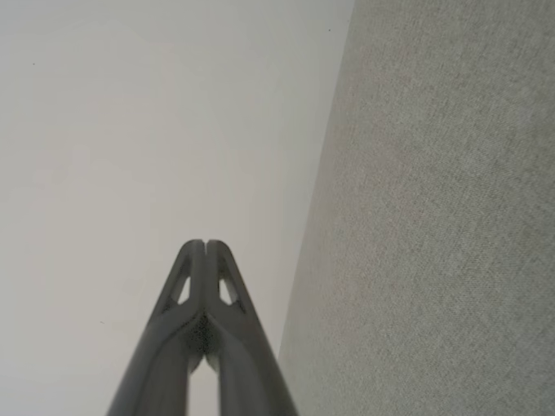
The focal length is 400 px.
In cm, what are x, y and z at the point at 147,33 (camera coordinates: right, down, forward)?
(-17.7, -24.1, 52.8)

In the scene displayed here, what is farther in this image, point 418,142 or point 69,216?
point 69,216

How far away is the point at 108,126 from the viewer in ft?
1.756

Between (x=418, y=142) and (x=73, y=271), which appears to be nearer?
(x=418, y=142)

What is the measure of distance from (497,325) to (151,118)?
0.494m

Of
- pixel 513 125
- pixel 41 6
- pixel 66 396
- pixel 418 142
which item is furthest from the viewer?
pixel 66 396

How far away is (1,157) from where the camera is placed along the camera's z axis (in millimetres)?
505

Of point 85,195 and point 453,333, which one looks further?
point 85,195

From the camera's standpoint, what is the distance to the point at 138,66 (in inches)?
21.18

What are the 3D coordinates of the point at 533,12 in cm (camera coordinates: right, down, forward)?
(9.0, -6.9, 15.8)

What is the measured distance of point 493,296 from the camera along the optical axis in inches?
6.94

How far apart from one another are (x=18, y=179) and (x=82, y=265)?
16.4cm

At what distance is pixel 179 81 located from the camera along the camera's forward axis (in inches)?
22.15

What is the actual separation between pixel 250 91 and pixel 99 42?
0.730ft

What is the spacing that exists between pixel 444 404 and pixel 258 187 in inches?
18.76

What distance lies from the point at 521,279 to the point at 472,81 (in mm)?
84

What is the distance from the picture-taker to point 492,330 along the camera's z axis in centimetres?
17.6

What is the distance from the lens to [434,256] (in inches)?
8.28

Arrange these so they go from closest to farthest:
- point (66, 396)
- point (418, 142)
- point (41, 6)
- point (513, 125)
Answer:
1. point (513, 125)
2. point (418, 142)
3. point (41, 6)
4. point (66, 396)

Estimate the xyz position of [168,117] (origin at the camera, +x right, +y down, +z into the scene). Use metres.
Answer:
(-0.156, -0.132, 0.561)

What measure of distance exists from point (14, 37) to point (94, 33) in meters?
0.102

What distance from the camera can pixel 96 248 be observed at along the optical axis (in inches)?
23.06

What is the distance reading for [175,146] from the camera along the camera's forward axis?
57.4 centimetres
